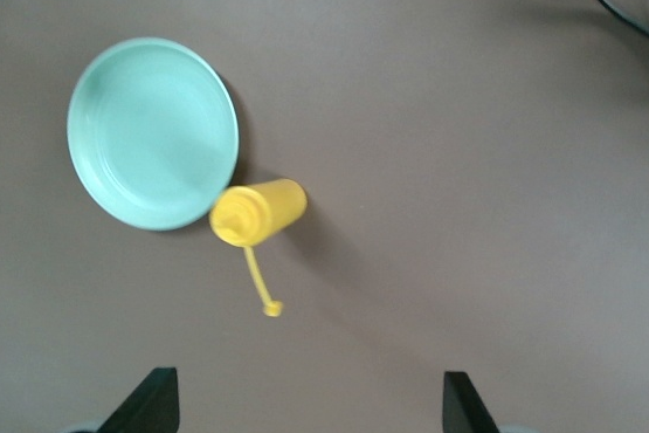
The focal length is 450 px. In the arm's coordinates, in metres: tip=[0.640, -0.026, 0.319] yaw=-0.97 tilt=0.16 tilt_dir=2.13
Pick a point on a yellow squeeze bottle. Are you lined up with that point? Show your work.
Yellow squeeze bottle: at (249, 213)
Going straight down, the gripper lands at: (380, 239)
Error right in the picture ≈ -0.088 m
Error up in the picture ≈ 0.042 m
Picture right, in the arm's axes = (cos(yaw), sin(yaw)) = (cos(-0.97), sin(-0.97)) = (0.565, -0.825)
Picture up, in the arm's axes = (-sin(yaw), cos(yaw)) = (0.825, 0.565)
Move = error right · picture right + error up · picture up = -0.088 · (0.565, -0.825) + 0.042 · (0.825, 0.565) = (-0.015, 0.096) m
New position = tip + move = (0.640, -0.026) + (-0.015, 0.096) = (0.625, 0.070) m
Length of the move = √((-0.015)² + 0.096²) = 0.097 m
Lined up (within 0.02 m)? 0.097 ≥ 0.02, so no
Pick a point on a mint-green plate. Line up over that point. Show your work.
Mint-green plate: at (152, 123)
Going straight down, the gripper lands at: (380, 239)
Error right in the picture ≈ -0.251 m
Error up in the picture ≈ 0.127 m
Picture right, in the arm's axes = (cos(yaw), sin(yaw)) = (cos(-0.97), sin(-0.97)) = (0.565, -0.825)
Picture up, in the arm's axes = (-sin(yaw), cos(yaw)) = (0.825, 0.565)
Move = error right · picture right + error up · picture up = -0.251 · (0.565, -0.825) + 0.127 · (0.825, 0.565) = (-0.037, 0.279) m
New position = tip + move = (0.640, -0.026) + (-0.037, 0.279) = (0.603, 0.253) m
Length of the move = √((-0.037)² + 0.279²) = 0.281 m
Lined up before the move (within 0.02 m)? 0.281 ≥ 0.02, so no
